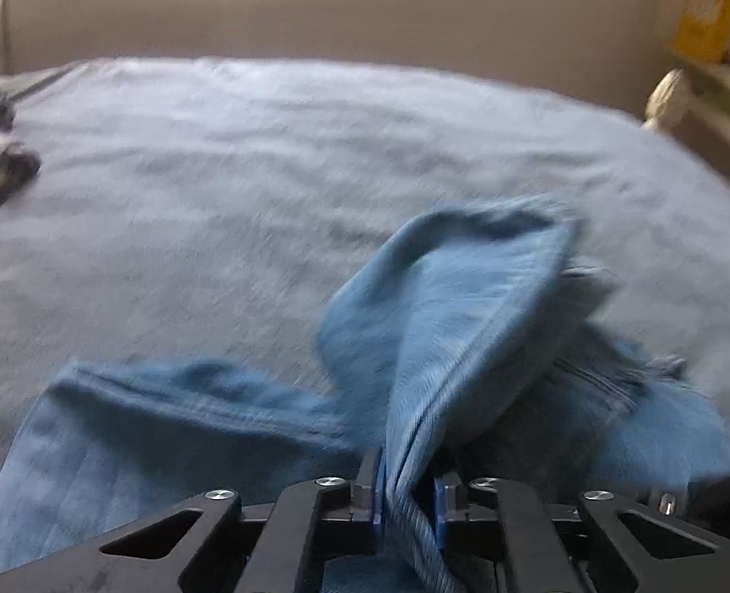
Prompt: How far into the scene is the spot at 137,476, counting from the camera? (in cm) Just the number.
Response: 16.8

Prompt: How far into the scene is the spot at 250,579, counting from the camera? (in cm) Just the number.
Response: 6.8

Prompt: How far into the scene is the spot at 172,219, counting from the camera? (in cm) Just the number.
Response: 36.9

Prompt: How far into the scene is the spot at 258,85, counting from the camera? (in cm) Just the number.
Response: 65.2

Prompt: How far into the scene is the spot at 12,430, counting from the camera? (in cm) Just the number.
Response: 20.9

